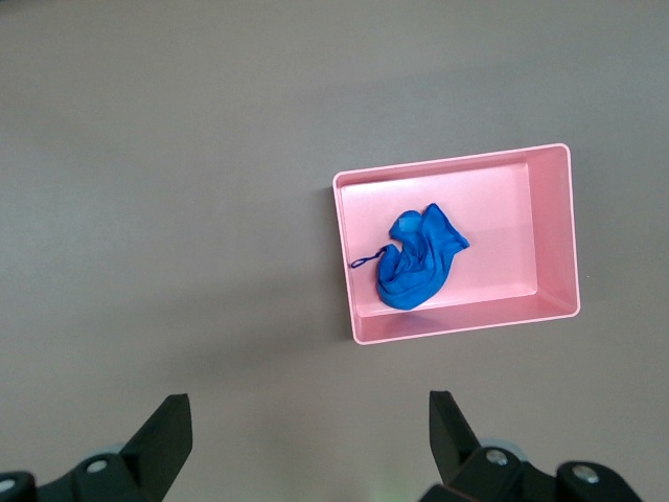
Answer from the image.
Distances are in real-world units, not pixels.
How far apart, point to point, are point column 307, row 49 and point column 341, row 111?
=> That's roughly 10.5 centimeters.
How far apart, point to point, are the pink bin @ column 553, row 230 and the cloth @ column 418, row 259?
=> That's roughly 20.0 centimeters.
How far apart, point to point, are point column 335, row 453 and point column 303, row 204?
=> That's roughly 42.8 centimeters.
How far apart, point to point, are point column 570, row 100 and point column 316, row 436?
=> That's roughly 68.3 centimeters.
Tell me how far into the scene the cloth @ column 418, row 259 sits, measured from the camera.
=> 62.7 centimeters from the camera.
